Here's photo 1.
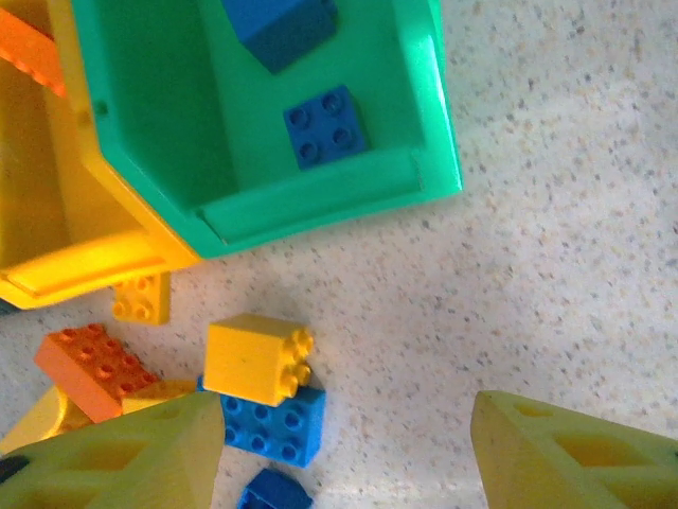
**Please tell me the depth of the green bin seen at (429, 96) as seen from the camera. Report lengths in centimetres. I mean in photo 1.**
13.0 centimeters

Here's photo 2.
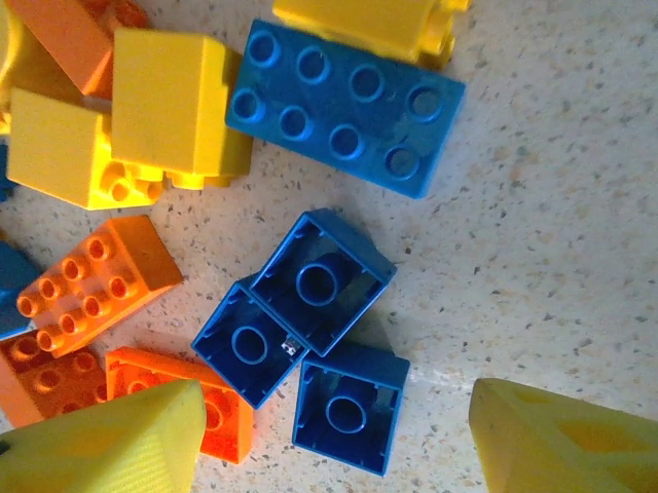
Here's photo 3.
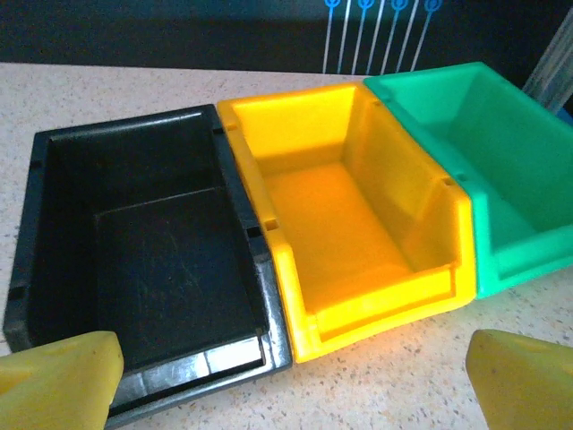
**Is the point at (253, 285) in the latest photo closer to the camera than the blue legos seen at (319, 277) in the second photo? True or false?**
false

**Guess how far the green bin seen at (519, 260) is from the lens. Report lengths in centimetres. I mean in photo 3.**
22.3 centimeters

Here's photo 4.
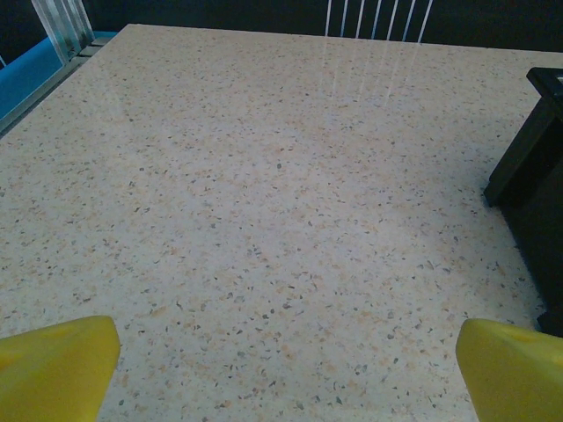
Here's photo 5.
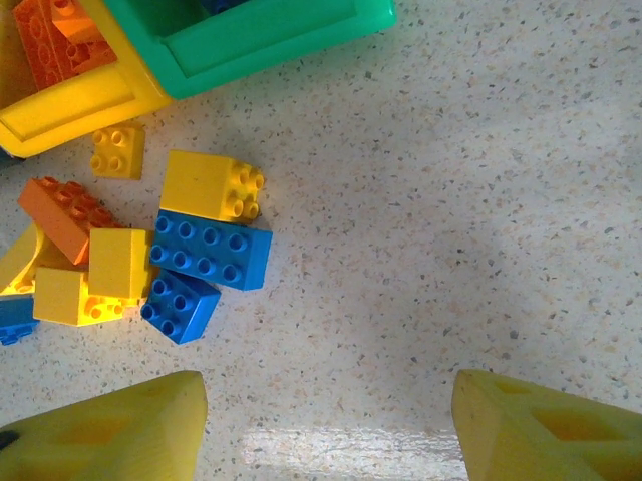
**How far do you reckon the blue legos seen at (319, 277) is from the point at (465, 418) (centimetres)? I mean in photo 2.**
6.9 centimeters

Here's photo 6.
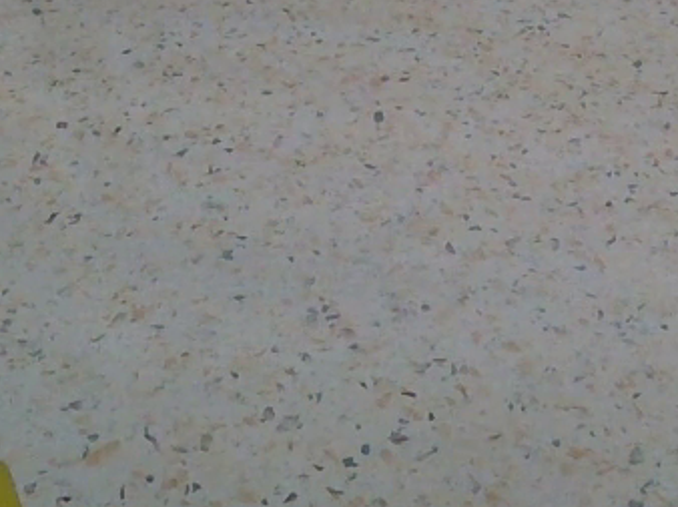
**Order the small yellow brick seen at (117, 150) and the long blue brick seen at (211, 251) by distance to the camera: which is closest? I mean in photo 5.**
the long blue brick

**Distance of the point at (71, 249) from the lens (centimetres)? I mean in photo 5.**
22.5 centimeters

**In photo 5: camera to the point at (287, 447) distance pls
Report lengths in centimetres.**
21.1 centimeters

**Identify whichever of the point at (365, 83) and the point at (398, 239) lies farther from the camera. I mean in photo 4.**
the point at (365, 83)

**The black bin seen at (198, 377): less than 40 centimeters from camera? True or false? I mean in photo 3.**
true

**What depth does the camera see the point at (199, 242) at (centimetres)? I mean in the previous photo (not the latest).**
20.9 centimeters

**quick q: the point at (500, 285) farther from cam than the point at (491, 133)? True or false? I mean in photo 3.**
false

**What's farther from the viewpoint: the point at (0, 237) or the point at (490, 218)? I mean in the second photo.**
the point at (0, 237)

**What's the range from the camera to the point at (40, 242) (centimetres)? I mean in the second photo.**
18.4 centimeters

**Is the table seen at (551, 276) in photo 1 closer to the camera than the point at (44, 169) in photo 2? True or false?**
false

